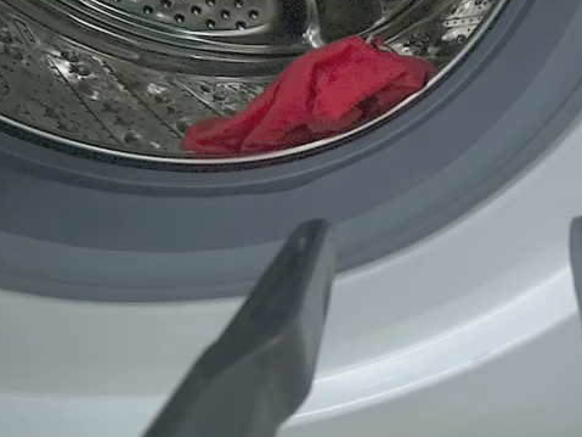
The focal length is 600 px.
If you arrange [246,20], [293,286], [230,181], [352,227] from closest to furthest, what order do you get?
[293,286]
[352,227]
[230,181]
[246,20]

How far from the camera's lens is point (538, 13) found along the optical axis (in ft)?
0.744

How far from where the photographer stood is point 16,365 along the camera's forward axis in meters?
0.311

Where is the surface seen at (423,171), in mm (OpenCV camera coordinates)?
(55, -20, 250)

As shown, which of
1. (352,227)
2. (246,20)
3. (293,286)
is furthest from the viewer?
(246,20)

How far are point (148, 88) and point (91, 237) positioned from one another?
356 mm

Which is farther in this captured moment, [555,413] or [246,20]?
[246,20]

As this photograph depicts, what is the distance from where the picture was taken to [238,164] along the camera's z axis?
1.112 feet

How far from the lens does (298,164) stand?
320mm

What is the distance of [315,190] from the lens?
0.957 ft

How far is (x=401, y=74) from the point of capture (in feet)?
0.980

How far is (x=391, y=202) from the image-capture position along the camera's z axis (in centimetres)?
25.2

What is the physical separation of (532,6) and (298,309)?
20.3 centimetres

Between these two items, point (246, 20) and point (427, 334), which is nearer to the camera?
point (427, 334)

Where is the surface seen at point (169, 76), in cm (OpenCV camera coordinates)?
(-11.1, -13.6, 61.6)

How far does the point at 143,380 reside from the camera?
1.056ft

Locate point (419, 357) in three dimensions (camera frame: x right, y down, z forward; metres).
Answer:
(0.066, 0.074, 0.312)

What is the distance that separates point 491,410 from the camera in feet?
1.103

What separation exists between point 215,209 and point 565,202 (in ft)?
0.535

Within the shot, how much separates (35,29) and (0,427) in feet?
1.244

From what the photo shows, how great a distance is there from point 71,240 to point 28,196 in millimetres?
32

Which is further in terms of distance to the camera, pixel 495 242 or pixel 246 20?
pixel 246 20

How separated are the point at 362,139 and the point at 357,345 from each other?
0.106 metres
